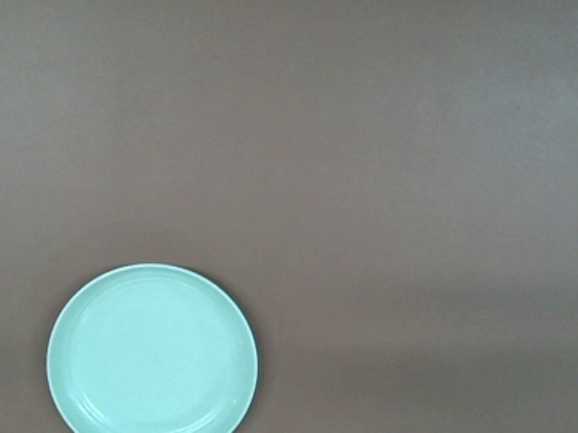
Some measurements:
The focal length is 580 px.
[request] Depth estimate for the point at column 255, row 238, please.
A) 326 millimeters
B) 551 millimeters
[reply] B
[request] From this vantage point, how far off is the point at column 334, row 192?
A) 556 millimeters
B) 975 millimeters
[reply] A
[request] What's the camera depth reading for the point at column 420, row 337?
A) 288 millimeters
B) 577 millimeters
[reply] B
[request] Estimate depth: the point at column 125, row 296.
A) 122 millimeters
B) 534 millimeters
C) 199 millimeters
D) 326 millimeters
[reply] B
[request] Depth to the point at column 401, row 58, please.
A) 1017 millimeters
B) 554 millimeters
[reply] B
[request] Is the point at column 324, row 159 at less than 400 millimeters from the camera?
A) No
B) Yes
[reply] A
